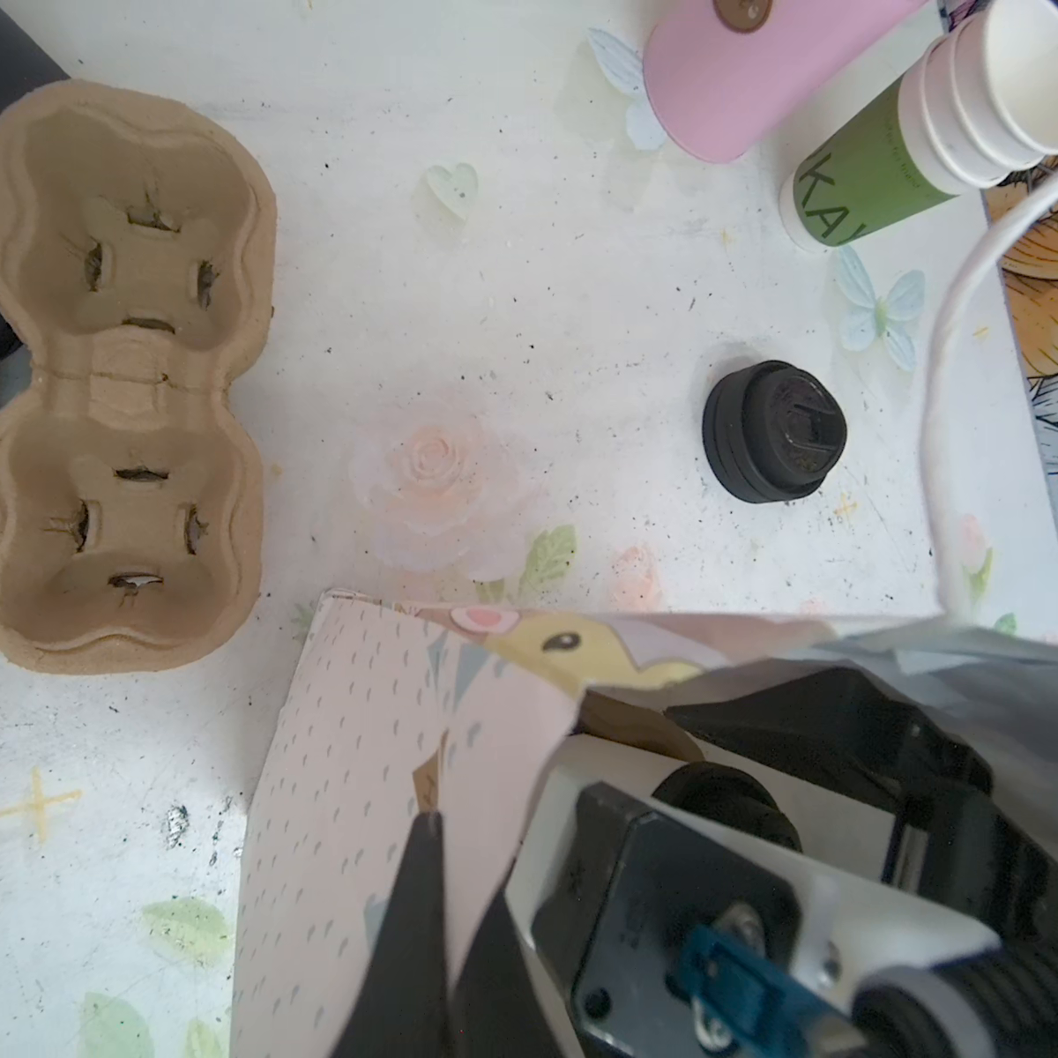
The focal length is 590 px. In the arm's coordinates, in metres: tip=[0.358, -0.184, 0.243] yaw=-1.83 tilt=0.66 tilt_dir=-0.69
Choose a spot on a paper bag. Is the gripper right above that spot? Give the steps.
Paper bag: at (356, 778)
Going straight down, the gripper lands at: (395, 789)
Gap right in the image ≈ -0.004 m
Gap up in the image ≈ -0.004 m
Image right, in the arm's axes = (cos(yaw), sin(yaw)) = (cos(-1.83), sin(-1.83)) = (-0.256, -0.967)
Image up, in the arm's axes = (-sin(yaw), cos(yaw)) = (0.967, -0.256)
Move = gap right · image right + gap up · image up = -0.004 · (-0.256, -0.967) + (-0.004) · (0.967, -0.256) = (-0.003, 0.005) m
Goal = tip + move = (0.358, -0.184) + (-0.003, 0.005) = (0.355, -0.179) m
Distance to move = √((-0.003)² + 0.005²) = 0.006 m
Lined up (within 0.02 m)? 0.006 < 0.02, so yes
